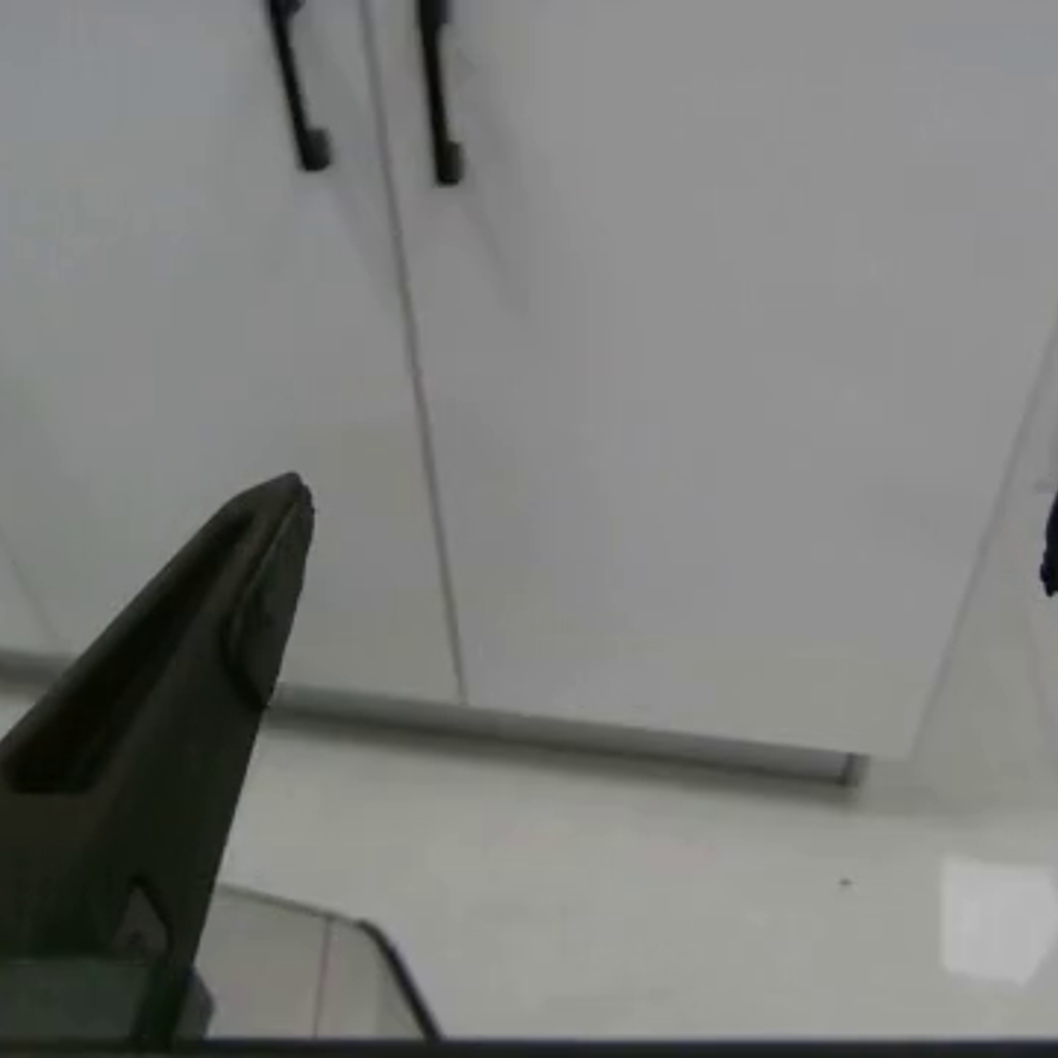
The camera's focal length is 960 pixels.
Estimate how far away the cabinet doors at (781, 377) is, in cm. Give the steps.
Physical size ≈ 37.0 cm
Edge pixels: (427, 377), (1035, 377)
Size in the image = 1035 - 427 = 608 px
Depth = focal length · physical size / size in the image = 960 · 37.0 / 608 = 58.4 cm
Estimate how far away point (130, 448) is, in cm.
70.8
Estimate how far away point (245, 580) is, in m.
0.102
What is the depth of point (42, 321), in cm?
64.9
